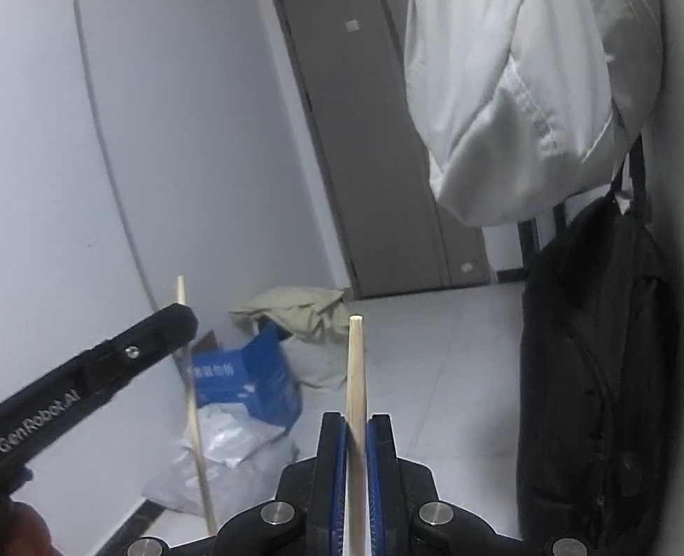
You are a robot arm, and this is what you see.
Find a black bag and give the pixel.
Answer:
(593, 391)
